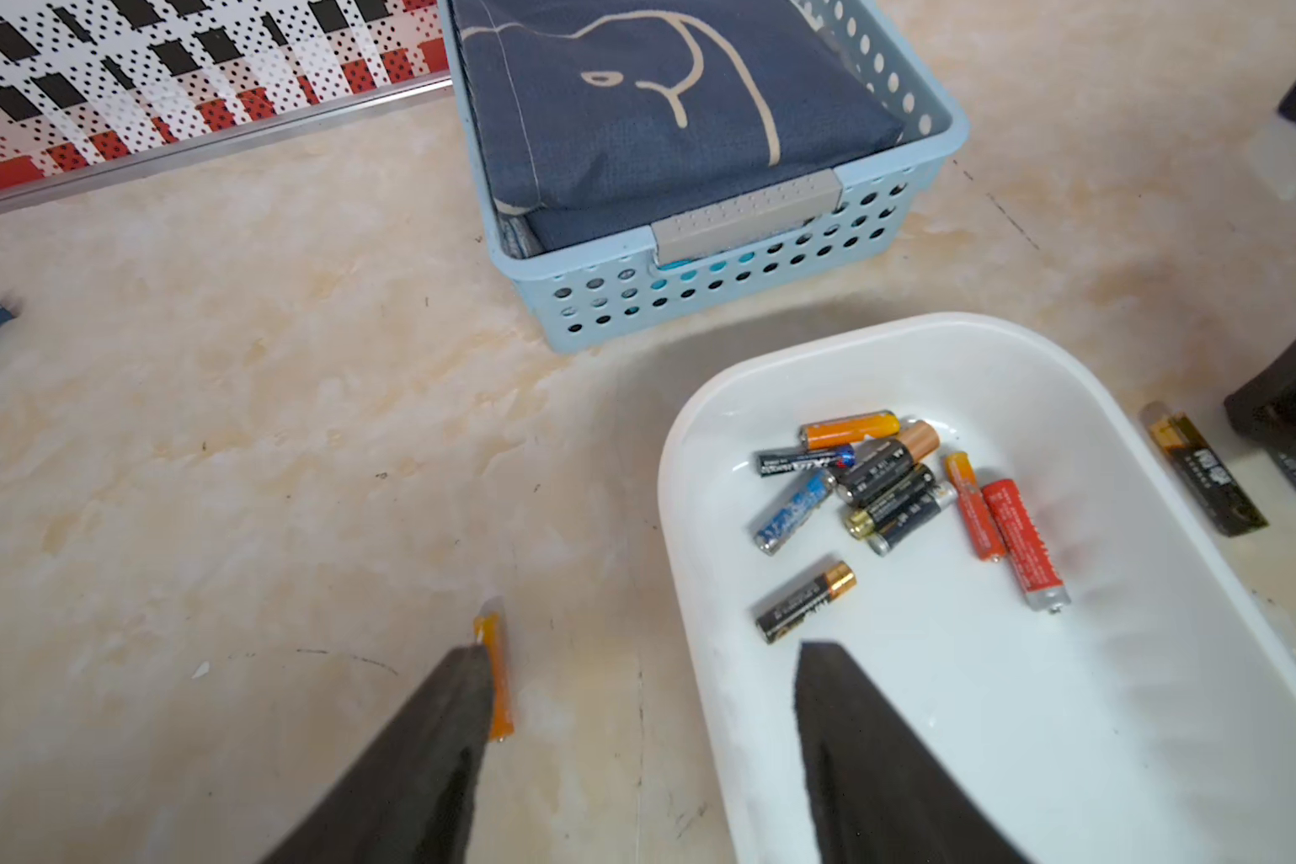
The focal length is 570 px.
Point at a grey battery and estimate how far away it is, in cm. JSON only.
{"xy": [914, 514], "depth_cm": 24.1}
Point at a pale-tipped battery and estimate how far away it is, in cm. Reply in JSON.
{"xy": [813, 490], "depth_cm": 24.9}
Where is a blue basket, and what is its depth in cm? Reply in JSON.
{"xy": [600, 290], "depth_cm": 25.9}
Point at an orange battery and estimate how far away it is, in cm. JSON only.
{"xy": [977, 514], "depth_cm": 23.9}
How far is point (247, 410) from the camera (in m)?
0.30
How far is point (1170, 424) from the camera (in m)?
0.25
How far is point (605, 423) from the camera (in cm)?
28.2
